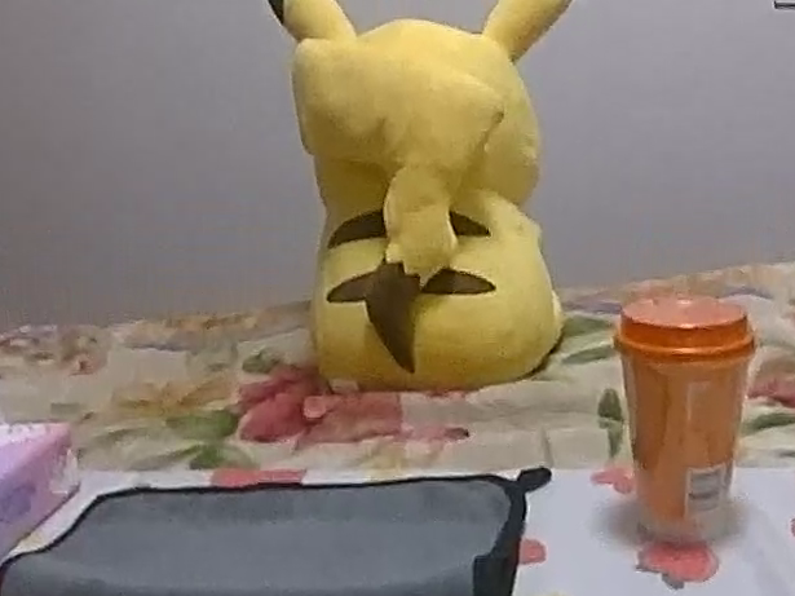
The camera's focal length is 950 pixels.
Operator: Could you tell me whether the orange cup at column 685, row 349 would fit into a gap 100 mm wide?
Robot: yes
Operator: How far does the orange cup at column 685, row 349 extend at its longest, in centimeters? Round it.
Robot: around 13 cm
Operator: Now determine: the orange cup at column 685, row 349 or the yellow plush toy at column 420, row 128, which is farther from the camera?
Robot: the yellow plush toy
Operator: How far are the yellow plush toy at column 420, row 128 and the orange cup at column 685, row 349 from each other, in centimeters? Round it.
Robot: around 37 cm
